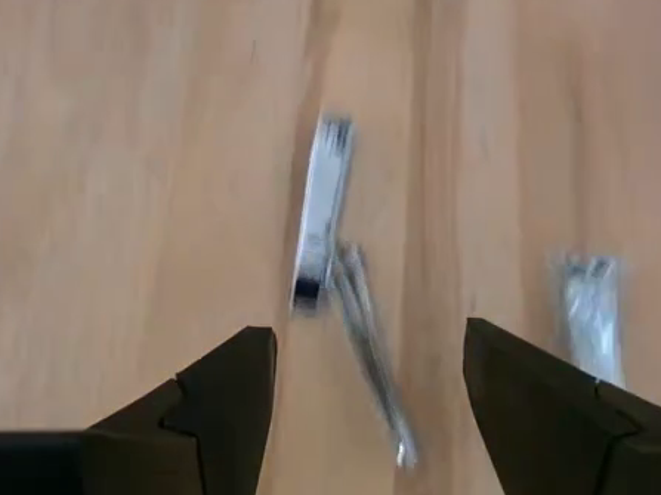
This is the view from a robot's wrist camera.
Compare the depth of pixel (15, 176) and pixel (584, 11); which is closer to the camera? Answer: That's pixel (15, 176).
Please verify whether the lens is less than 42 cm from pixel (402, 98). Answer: yes
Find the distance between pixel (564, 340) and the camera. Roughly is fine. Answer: Roughly 18 cm.
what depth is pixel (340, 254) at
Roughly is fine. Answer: It's 19 cm away.
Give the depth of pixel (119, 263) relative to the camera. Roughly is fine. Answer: Its depth is about 18 cm.
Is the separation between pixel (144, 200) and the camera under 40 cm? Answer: yes
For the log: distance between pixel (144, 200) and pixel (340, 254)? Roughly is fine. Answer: I get 8 cm.
